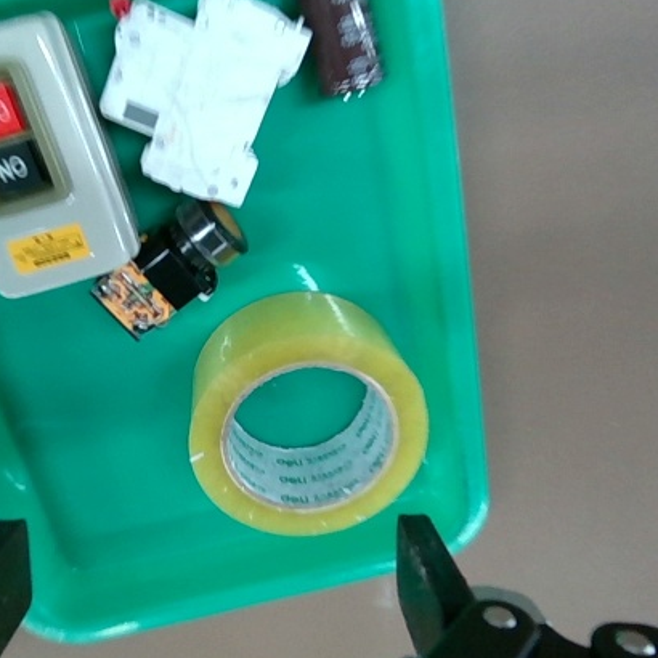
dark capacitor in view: yep
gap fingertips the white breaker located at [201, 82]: 16.2 cm
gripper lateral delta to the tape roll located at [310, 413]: right by 4.0 cm
